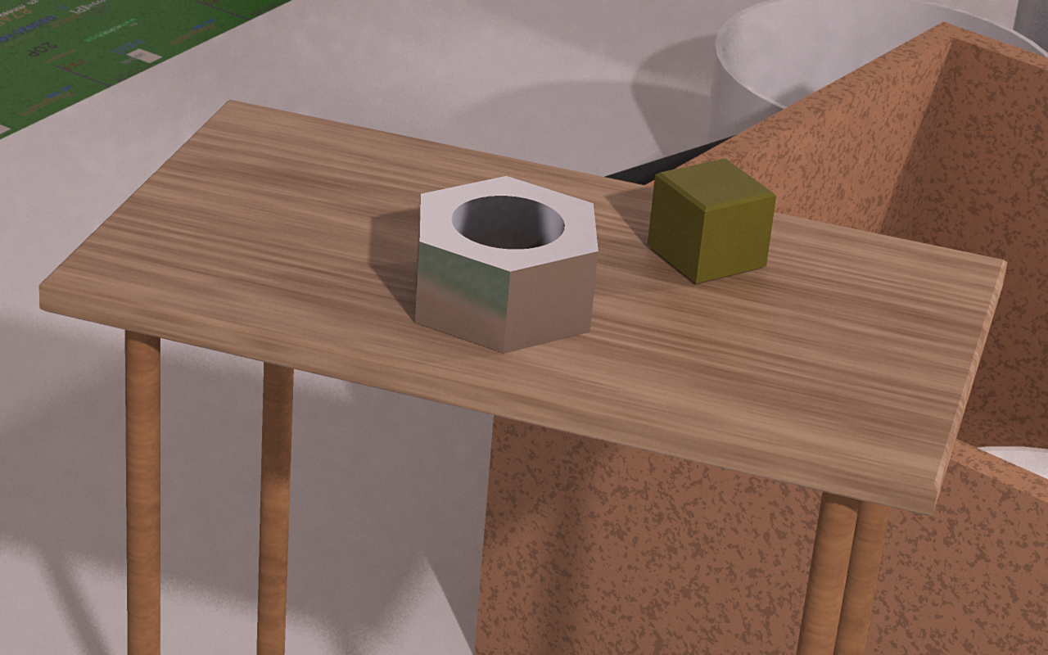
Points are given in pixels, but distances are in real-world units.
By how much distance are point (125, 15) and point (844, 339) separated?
2.933m

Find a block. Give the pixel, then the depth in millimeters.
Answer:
(711, 220), 558 millimeters

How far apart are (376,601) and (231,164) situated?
38.3 cm

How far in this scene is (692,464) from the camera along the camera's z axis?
2.705 feet

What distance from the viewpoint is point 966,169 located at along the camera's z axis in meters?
1.061

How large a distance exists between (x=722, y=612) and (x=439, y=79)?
59.0 centimetres

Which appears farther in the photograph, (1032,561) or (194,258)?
(1032,561)

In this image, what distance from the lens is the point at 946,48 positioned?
103.9 centimetres

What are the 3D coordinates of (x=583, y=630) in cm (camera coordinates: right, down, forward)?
(2.1, 10.8, 88.7)

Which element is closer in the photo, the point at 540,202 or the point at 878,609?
the point at 540,202

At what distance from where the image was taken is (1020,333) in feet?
3.523

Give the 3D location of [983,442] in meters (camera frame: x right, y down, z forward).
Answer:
(0.200, 0.050, 1.082)

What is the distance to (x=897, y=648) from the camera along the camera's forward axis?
0.798m

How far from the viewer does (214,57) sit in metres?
1.374

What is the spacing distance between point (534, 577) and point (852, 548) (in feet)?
0.924

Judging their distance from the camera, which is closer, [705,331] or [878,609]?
[705,331]

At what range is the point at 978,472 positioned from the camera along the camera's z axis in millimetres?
752

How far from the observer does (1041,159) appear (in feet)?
3.397
